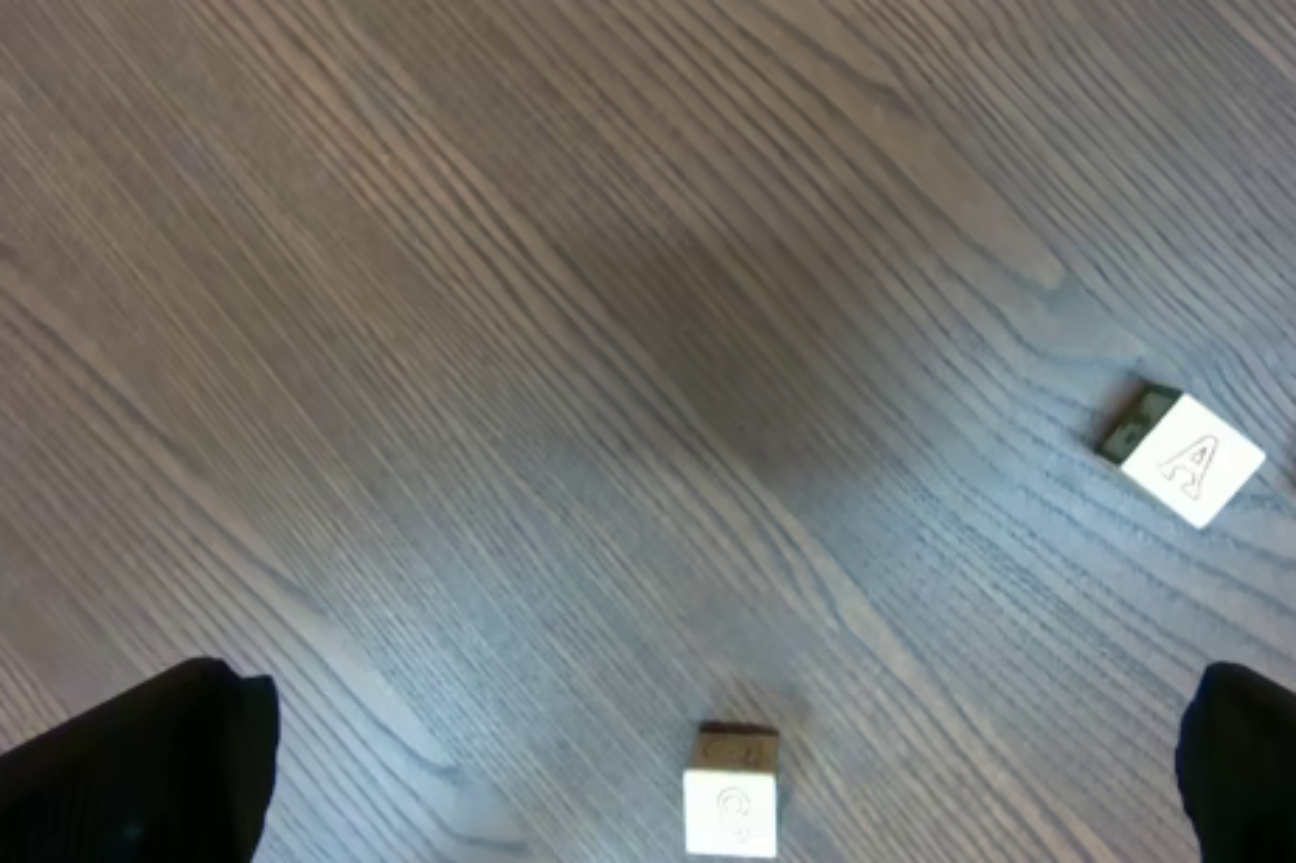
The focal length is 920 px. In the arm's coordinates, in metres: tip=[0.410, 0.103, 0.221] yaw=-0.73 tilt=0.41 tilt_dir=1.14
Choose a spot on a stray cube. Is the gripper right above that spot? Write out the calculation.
Stray cube: at (729, 780)
Where the gripper would land: (772, 449)
Gap right in the picture ≈ -0.011 m
Gap up in the picture ≈ -0.108 m
Picture right, in the arm's axes = (cos(yaw), sin(yaw)) = (cos(-0.73), sin(-0.73)) = (0.745, -0.667)
Picture up, in the arm's axes = (-sin(yaw), cos(yaw)) = (0.667, 0.745)
Move = gap right × picture right + gap up × picture up = -0.011 × (0.745, -0.667) + (-0.108) × (0.667, 0.745) = (-0.080, -0.073) m
Goal = tip + move = (0.410, 0.103) + (-0.080, -0.073) = (0.330, 0.030) m
Length of the move = √((-0.080)² + (-0.073)²) = 0.108 m
Lined up (within 0.02 m)? 0.108 ≥ 0.02, so no
